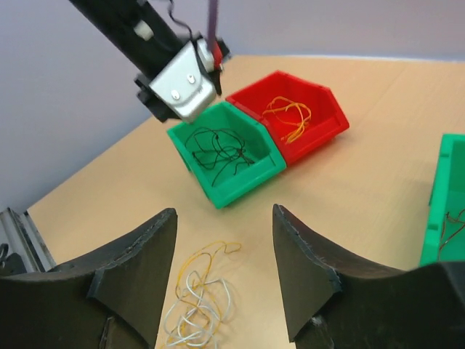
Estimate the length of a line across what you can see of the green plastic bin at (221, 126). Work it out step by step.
Physical span ~ 12.3 cm
Edges: (191, 171), (264, 127)
Span in pixels = sqrt((264 - 191)**2 + (171 - 127)**2) = 85 px
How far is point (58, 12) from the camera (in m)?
0.59
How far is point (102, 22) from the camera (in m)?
0.26
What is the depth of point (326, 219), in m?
0.36
